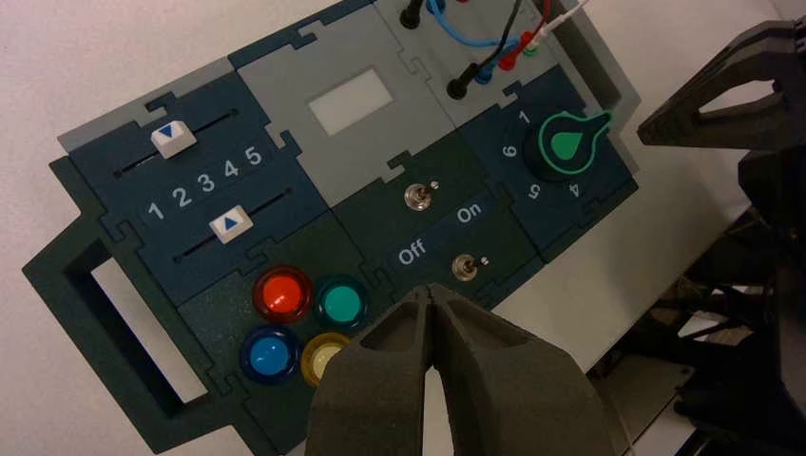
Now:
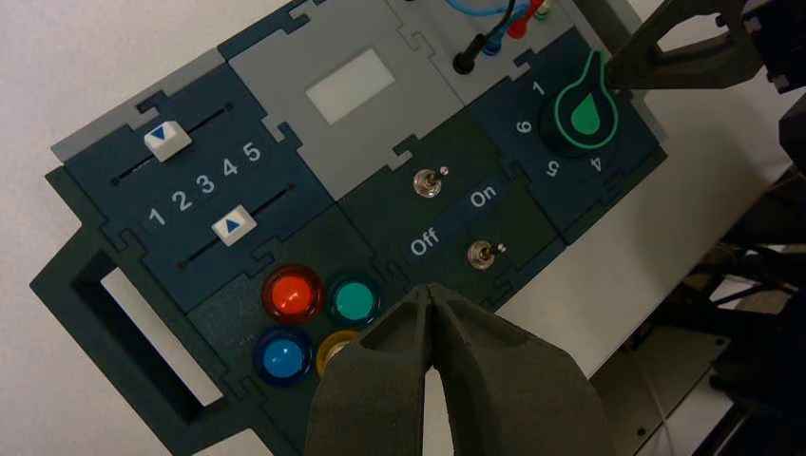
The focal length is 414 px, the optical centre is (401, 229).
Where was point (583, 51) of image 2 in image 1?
[566, 88]
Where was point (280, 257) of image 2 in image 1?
[273, 258]
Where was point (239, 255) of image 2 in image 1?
[234, 252]
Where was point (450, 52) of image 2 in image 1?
[445, 78]
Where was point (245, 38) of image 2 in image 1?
[255, 50]
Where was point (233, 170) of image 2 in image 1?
[234, 172]
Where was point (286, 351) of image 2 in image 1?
[273, 349]
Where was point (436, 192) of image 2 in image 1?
[426, 206]
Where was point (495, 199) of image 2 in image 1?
[480, 216]
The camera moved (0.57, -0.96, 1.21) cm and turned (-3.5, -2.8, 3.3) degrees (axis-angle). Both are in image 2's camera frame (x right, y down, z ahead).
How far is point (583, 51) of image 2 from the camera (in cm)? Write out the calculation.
Match in image 1: (566, 88)
Lens distortion: small
Corrected for the turn = (566, 88) rotated by (3.5, 2.8, -3.3) degrees = (585, 45)
Shift in y = 45 - 51 = -6 px, too small to triangulate
Depth ≈ 27.4 cm
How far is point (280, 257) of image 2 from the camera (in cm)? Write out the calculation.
Match in image 1: (273, 258)
Lens distortion: small
Corrected for the turn = (273, 258) rotated by (3.5, 2.8, -3.3) degrees = (296, 239)
Shift in y = 239 - 257 = -18 px
Pixels from centre = 239 - 229 = 10 px
Depth = (focal length × move down - pixels from centre × move ahead) / shift = (414 × (-0.96) - 10 × 1.21) / (-18) = (-397.44 - 12.1) / (-18) = -409.54 / (-18) = 22.8 cm
